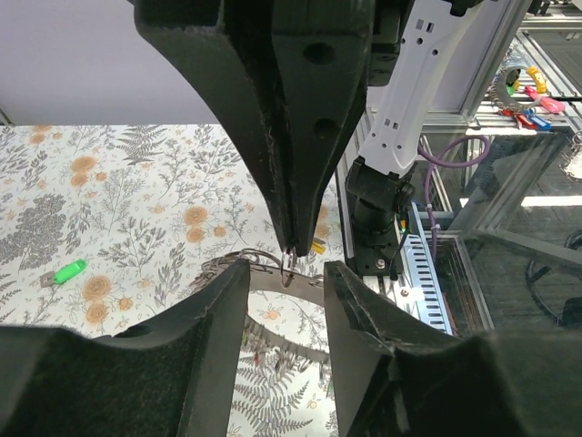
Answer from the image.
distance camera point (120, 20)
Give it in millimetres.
Around 624 millimetres.
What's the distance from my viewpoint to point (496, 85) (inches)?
The depth is 32.3 inches.
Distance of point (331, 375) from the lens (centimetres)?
44.2 centimetres, roughly.
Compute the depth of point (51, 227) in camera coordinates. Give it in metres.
It's 0.578 metres away.
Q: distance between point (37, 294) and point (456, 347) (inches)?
I'd say 24.1 inches.
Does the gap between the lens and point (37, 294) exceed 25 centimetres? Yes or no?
yes
